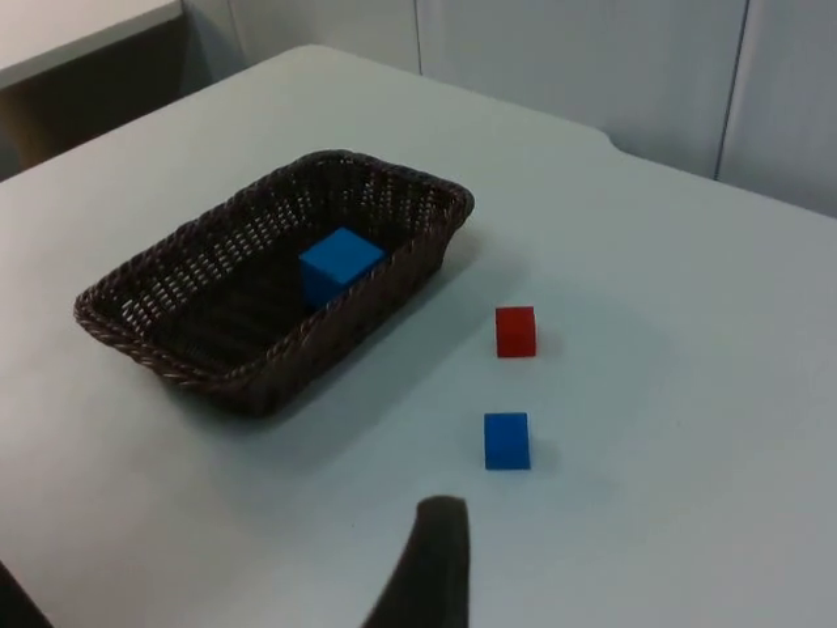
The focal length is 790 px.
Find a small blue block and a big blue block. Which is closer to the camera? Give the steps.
Small blue block: pixel (506, 431), depth ≈ 51.6 cm
Big blue block: pixel (341, 258), depth ≈ 61.5 cm
Depths: 51.6 < 61.5
Closer: small blue block
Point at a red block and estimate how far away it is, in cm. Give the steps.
Location: (515, 321)
Opposite edges: (515, 308), (515, 356)
Apparent span = 356 - 308 = 48 px
Actual span ≈ 3.7 cm
Distance from the camera = focal length * actual span / apparent span = 790 * 3.7 / 48 = 60.9 cm
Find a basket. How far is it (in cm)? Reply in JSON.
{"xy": [204, 308], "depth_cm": 66.6}
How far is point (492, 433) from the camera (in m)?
0.52
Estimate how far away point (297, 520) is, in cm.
50.9
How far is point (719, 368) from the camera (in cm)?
58.3
